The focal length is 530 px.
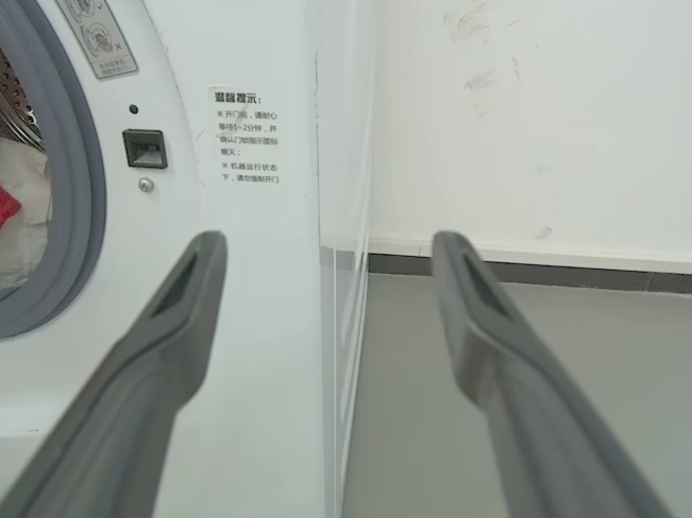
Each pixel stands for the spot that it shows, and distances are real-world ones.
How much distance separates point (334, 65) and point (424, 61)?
57.9 cm

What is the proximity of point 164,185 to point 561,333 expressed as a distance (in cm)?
75.5

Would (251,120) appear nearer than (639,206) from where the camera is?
Yes

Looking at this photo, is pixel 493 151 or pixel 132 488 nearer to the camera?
pixel 132 488

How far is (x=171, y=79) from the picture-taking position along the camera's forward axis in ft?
0.854

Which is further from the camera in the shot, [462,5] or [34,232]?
[462,5]

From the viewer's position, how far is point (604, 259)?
935mm

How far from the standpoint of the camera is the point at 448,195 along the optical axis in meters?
0.928

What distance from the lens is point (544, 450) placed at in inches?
2.78

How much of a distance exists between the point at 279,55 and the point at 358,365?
61.9cm

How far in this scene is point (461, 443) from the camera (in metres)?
0.705

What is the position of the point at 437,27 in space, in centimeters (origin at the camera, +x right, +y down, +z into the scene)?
(13.9, -35.4, 78.0)

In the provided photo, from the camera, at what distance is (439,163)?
2.949 ft

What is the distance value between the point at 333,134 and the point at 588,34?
2.081 ft

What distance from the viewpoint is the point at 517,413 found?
0.077 metres

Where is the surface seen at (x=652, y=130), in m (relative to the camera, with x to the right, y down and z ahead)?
(0.475, -0.201, 0.817)

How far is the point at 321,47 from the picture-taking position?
23.9 centimetres
